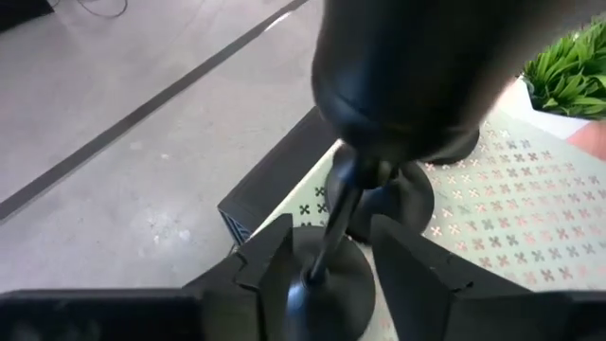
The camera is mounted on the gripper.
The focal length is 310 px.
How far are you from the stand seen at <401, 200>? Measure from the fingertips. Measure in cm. 8.4 cm
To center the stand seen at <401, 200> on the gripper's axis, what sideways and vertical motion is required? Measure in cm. right 4.5 cm and down 2.1 cm
